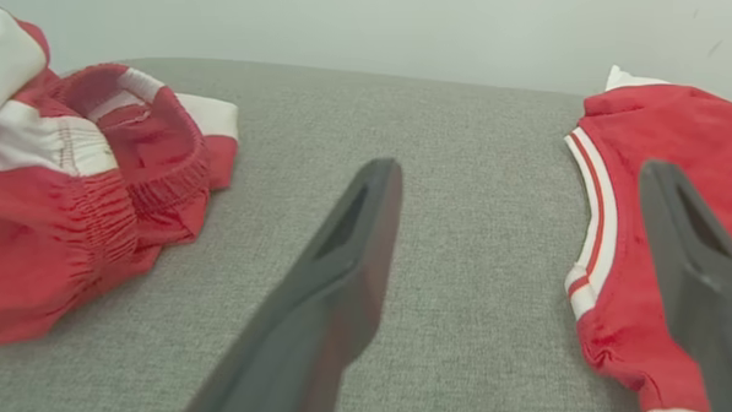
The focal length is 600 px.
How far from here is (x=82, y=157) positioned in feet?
0.776

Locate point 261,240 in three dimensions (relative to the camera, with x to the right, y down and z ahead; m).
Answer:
(-0.047, 0.015, 0.295)

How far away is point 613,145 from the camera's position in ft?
1.072

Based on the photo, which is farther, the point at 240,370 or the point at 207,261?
the point at 207,261

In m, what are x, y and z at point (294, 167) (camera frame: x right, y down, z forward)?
(-0.038, -0.022, 0.345)

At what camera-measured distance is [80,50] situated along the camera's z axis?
2.273 ft

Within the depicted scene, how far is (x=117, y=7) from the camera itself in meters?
0.659

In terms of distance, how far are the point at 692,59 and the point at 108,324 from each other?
59.1cm

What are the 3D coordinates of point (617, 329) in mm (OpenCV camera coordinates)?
(99, 50, 223)

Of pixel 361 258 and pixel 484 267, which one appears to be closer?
pixel 361 258

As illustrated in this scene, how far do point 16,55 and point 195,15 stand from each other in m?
0.445

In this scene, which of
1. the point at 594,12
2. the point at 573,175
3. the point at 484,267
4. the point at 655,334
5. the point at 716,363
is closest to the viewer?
the point at 716,363

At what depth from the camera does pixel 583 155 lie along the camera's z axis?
1.091 feet

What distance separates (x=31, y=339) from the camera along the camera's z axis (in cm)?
25.8

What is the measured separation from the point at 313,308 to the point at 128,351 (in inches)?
7.52

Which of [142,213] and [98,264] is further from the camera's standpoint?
[142,213]

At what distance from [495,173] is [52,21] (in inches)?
21.86

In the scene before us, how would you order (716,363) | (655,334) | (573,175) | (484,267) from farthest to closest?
(573,175) > (484,267) > (655,334) > (716,363)

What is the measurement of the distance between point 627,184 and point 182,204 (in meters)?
0.225

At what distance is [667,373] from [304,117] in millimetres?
276

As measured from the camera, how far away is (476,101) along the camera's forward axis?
1.392ft

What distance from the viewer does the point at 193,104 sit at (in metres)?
0.344

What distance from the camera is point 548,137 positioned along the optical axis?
1.220ft
